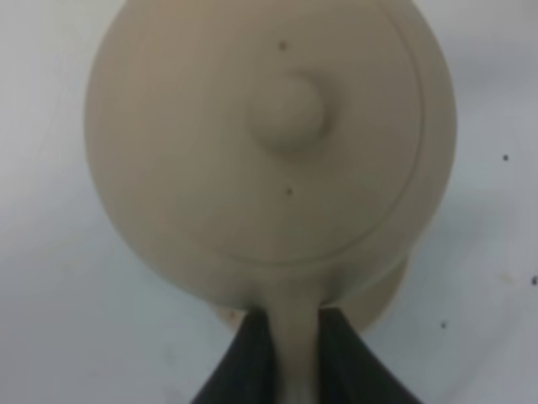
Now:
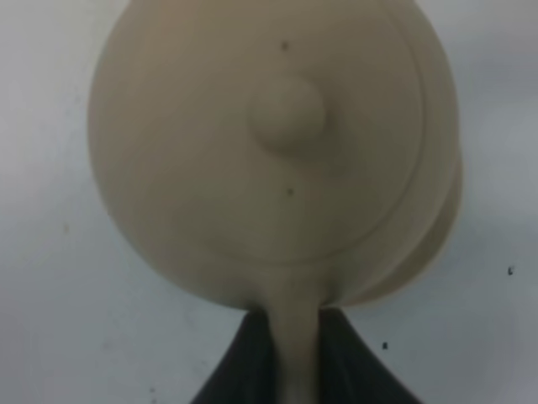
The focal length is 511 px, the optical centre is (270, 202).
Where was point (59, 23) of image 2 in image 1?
[67, 85]
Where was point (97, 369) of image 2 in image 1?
[70, 393]
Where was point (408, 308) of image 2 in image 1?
hidden
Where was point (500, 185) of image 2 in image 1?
[434, 251]
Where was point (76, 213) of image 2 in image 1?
[65, 254]
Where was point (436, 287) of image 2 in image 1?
[375, 334]
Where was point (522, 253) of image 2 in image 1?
[447, 309]
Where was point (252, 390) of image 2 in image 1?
on the gripper
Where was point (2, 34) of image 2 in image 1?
[14, 90]
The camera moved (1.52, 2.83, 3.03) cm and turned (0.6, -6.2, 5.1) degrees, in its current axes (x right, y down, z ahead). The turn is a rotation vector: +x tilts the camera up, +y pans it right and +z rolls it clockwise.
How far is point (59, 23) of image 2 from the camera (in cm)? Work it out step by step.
Same point in image 1: (67, 85)
Lens distortion: small
With the camera's turn undone = (67, 85) rotated by (-0.6, 6.2, -5.1) degrees = (120, 110)
Parallax in y = 110 − 23 = 87 px
Pixels from centre = 110 − 202 = -92 px
Depth = (focal length × move down − pixels from centre × move ahead) / parallax = (511 × 2.83 − (-92) × 3.03) / 87 = (1446.13 − (-278.76)) / 87 = 1724.89 / 87 = 19.8 cm
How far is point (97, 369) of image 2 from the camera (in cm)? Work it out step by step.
Same point in image 1: (70, 393)
Lens distortion: small
With the camera's turn undone = (70, 393) rotated by (-0.6, 6.2, -5.1) degrees = (148, 407)
Parallax in x = 148 − 97 = 51 px
Pixels from centre = 148 − 270 = -122 px
Depth = (focal length × move right − pixels from centre × move ahead) / parallax = (511 × 1.52 − (-122) × 3.03) / 51 = (776.72 − (-369.66)) / 51 = 1146.38 / 51 = 22.5 cm
